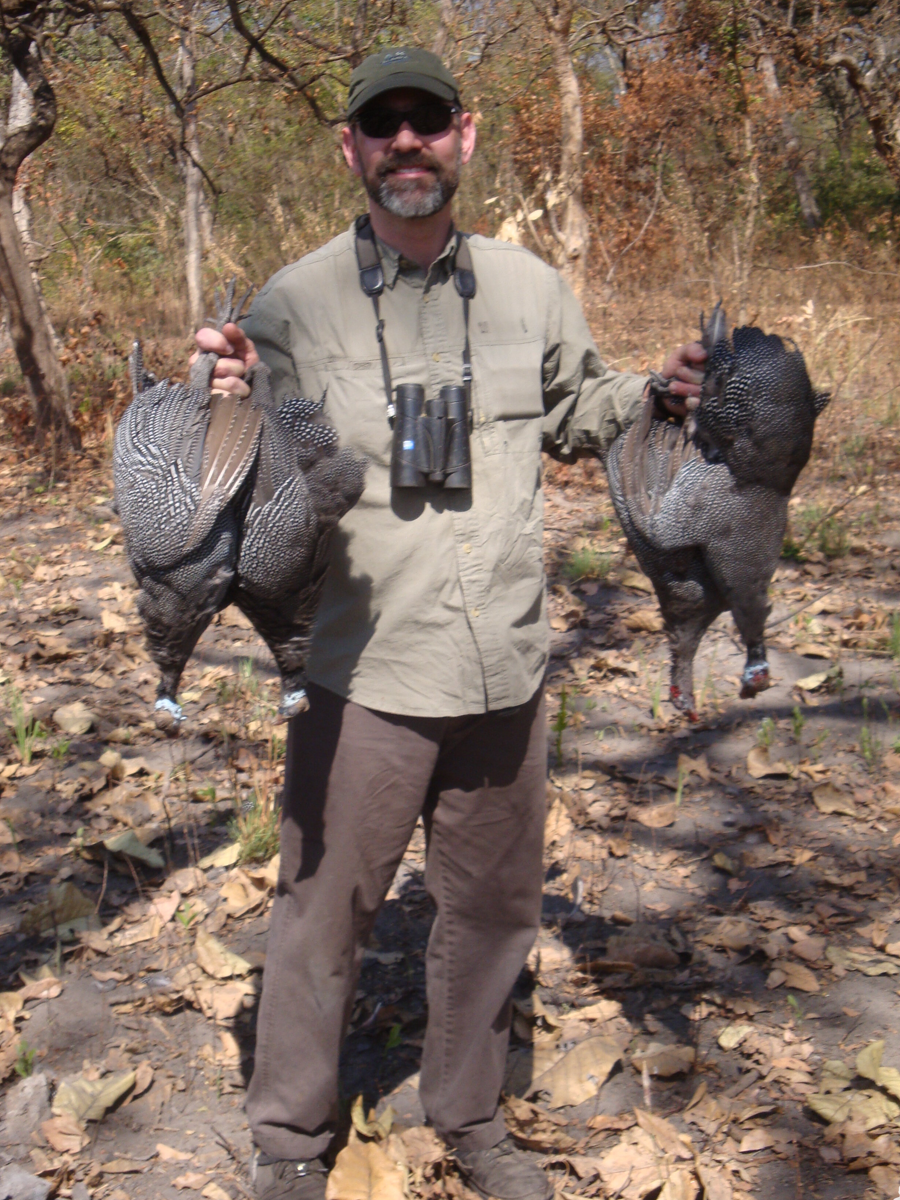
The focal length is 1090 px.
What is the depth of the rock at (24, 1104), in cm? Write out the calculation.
Endpoints: (29, 1076), (26, 1144)
True span ≈ 17.1 cm
Apparent span = √((29 − 26)² + (1144 − 1076)²) = 68 px
Depth = focal length × true span ÷ apparent span = 1090 × 17.1 ÷ 68 = 274.1 cm
